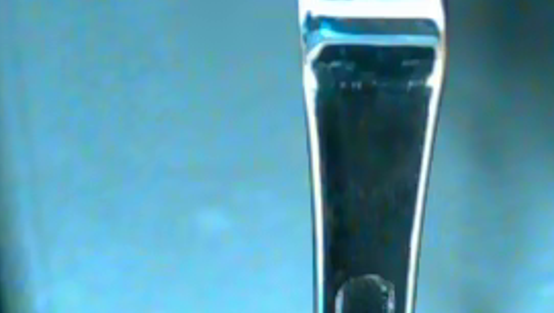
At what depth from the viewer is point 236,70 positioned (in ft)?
0.616

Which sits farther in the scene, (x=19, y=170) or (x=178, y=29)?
(x=19, y=170)

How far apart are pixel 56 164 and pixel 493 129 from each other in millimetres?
133

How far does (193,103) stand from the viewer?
0.634 feet

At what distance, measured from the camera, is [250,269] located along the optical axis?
190mm

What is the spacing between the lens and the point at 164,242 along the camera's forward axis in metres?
0.200

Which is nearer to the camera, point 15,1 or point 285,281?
point 285,281

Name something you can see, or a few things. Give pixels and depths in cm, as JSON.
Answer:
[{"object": "shiny metal wrench", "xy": [364, 162], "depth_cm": 6.6}]

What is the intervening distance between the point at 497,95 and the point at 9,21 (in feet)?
0.486

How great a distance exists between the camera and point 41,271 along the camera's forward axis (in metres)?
0.218

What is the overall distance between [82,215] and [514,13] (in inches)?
5.46

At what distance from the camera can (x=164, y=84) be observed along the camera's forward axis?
0.196 metres

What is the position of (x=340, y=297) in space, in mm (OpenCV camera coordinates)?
(7, 15, 70)

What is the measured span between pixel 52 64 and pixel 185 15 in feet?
0.157

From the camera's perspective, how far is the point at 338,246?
69 mm

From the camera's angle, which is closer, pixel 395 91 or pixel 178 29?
pixel 395 91

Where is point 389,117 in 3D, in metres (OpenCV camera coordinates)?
(0.011, -0.004, 0.066)

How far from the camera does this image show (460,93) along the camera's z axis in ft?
0.546
